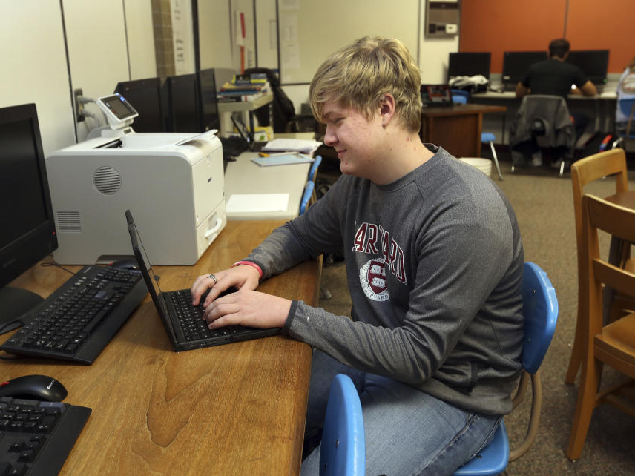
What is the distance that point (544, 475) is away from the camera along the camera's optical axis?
5.81 ft

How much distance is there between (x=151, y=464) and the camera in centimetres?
76

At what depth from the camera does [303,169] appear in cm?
272

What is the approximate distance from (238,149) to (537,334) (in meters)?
2.33

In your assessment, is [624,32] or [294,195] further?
[624,32]

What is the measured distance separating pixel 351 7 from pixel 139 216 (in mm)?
5343

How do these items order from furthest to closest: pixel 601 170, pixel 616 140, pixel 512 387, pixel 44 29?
pixel 616 140 → pixel 601 170 → pixel 44 29 → pixel 512 387

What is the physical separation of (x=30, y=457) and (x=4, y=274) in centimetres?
58

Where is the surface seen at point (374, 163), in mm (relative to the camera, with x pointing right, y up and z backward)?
(118, 155, -1187)

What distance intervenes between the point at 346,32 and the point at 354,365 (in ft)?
18.7

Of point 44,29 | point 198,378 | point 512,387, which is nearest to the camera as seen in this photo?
point 198,378

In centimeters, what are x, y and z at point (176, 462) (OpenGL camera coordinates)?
(-19, -30, -76)

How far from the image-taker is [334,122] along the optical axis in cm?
119

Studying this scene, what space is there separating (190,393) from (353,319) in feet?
1.86

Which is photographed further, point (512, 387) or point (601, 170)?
point (601, 170)

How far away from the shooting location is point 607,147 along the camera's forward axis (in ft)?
19.3

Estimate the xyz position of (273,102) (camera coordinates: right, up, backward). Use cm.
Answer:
(-36, 112, -471)

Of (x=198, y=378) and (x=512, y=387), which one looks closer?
(x=198, y=378)

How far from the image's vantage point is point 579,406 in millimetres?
1830

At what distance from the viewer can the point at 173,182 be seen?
144cm

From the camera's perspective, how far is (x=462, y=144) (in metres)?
5.34

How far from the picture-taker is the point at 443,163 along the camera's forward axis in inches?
46.0

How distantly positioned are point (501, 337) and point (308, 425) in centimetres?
47
